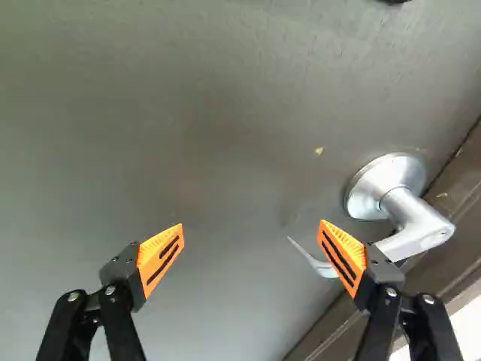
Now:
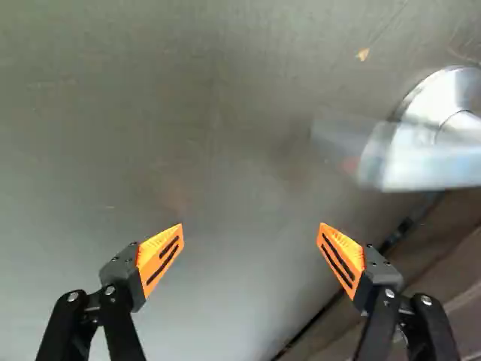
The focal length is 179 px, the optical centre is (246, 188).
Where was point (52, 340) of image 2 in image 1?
on the gripper
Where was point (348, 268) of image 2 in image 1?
on the gripper
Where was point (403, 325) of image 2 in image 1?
on the gripper
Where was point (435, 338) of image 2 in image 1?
on the gripper
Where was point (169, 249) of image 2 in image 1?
on the gripper
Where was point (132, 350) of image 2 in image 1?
on the gripper
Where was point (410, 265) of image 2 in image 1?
hidden
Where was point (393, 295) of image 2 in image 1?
on the gripper
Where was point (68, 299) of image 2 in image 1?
on the gripper
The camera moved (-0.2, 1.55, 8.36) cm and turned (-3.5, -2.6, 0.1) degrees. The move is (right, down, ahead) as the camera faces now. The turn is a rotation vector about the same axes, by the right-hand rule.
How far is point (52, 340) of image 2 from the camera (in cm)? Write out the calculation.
Match in image 1: it moves with the camera, so can't triangulate
Estimated depth ≈ 7.8 cm
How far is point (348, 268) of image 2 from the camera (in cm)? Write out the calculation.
Match in image 1: it moves with the camera, so can't triangulate
Estimated depth ≈ 13.1 cm
